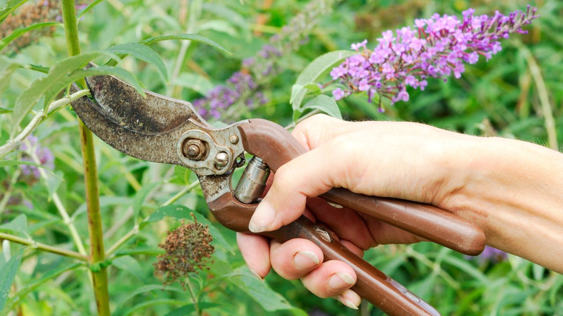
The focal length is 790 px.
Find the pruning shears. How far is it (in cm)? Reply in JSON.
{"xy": [269, 154], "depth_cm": 37.7}
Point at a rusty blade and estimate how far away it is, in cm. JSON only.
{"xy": [136, 119], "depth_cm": 37.9}
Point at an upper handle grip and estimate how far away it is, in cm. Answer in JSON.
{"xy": [370, 206], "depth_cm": 37.6}
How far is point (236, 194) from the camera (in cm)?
39.2
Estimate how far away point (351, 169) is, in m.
0.369
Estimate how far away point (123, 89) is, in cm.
37.4
